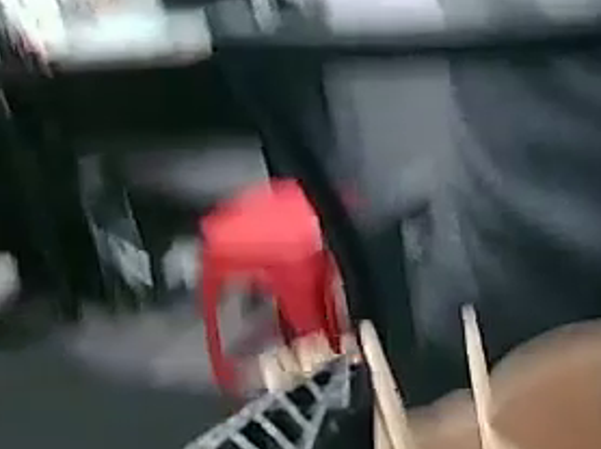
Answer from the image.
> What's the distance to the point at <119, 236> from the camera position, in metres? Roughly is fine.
2.47 metres.
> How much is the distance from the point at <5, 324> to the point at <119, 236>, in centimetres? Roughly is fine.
34 centimetres.
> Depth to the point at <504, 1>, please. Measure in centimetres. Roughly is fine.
73 centimetres.
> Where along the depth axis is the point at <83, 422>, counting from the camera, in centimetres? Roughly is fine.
63 centimetres.
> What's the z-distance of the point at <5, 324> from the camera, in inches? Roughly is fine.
98 inches.
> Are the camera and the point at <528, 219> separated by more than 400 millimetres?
Yep.
